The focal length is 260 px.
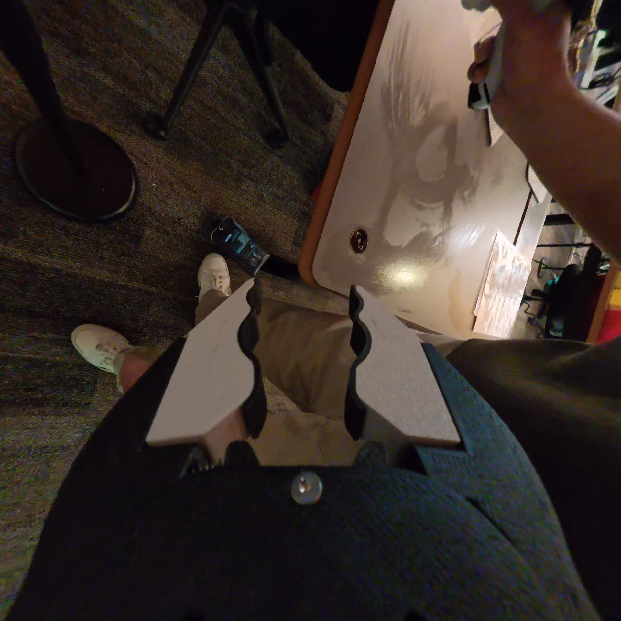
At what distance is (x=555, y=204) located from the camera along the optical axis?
8.504 ft

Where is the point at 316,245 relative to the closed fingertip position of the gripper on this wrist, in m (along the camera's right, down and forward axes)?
(0.008, -0.065, 0.166)

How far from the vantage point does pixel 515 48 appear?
0.249 m

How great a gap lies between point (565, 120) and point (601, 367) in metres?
0.227

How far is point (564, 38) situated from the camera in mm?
239

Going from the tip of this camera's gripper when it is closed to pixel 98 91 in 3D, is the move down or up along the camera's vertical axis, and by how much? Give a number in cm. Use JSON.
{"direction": "up", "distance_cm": 55.9}

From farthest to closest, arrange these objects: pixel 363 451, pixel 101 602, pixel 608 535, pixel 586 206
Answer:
1. pixel 586 206
2. pixel 608 535
3. pixel 363 451
4. pixel 101 602

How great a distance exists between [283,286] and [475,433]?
1.068m

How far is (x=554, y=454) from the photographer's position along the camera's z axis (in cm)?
18.3

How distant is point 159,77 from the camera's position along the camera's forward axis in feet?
2.452

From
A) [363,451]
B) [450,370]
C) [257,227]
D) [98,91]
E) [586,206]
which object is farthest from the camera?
[257,227]

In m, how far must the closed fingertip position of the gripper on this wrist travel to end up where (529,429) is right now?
0.207

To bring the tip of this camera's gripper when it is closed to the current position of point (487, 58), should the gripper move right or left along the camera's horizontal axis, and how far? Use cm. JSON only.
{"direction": "right", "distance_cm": 18.7}

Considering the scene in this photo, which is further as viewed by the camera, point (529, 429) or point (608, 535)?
point (529, 429)

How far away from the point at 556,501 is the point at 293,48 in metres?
1.355

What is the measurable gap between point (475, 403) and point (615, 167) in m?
0.323

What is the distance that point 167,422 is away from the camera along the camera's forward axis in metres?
0.066

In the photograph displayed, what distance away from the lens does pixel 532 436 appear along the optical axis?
199 millimetres

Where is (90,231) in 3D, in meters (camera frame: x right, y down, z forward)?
(-0.608, -0.219, 0.720)

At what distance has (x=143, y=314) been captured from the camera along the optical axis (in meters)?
0.831

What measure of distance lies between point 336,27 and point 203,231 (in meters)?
0.645

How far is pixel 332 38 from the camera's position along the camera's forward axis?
444mm

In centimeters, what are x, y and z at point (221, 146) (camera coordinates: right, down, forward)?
(-29.9, -55.1, 87.4)

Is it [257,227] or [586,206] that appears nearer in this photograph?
[586,206]

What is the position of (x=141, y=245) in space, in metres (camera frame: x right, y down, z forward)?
(-0.514, -0.199, 0.795)

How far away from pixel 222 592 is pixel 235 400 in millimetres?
38
